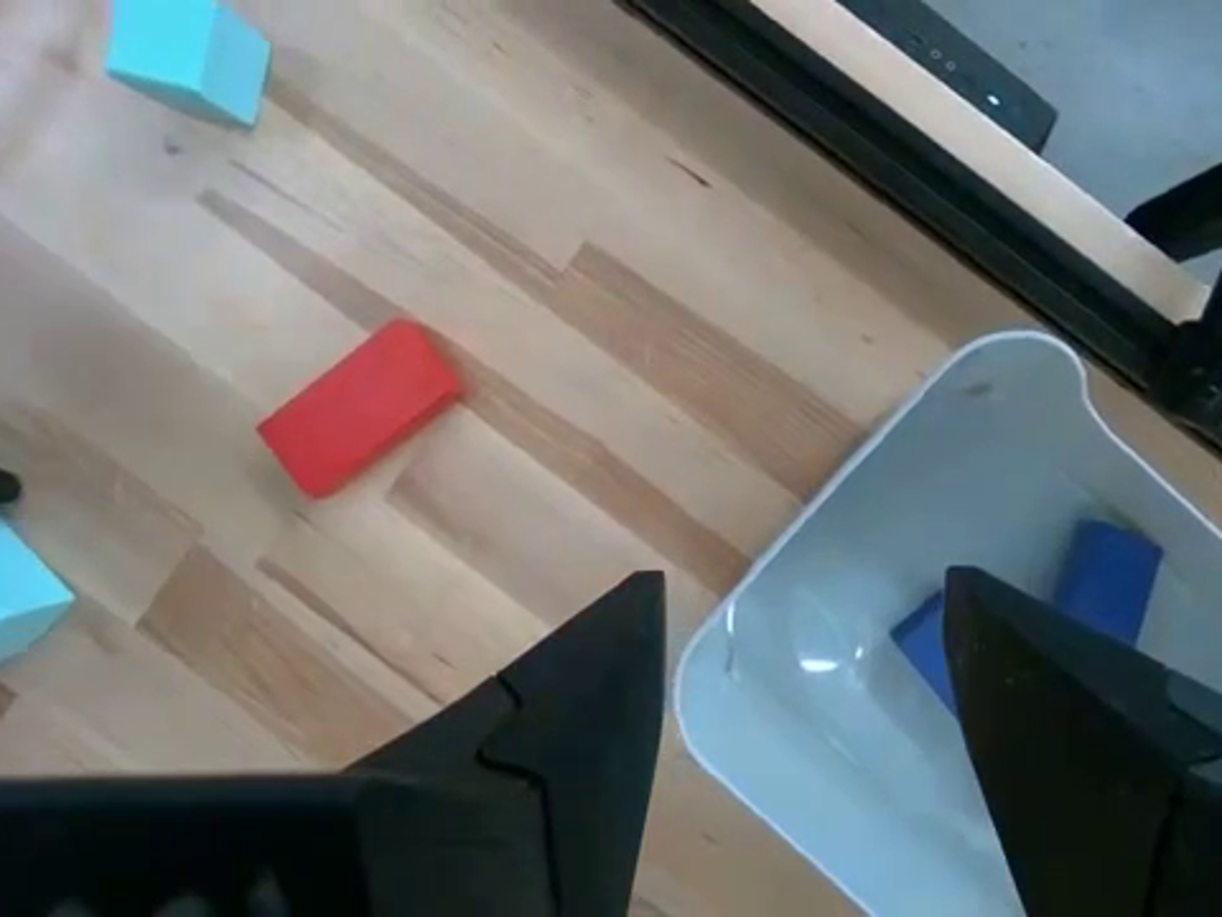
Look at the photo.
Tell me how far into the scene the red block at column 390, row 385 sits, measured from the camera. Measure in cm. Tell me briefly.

I'd estimate 27.3 cm.

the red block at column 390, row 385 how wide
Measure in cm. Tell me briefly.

Just about 3.3 cm.

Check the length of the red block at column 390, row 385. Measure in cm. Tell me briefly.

Looks like 6.3 cm.

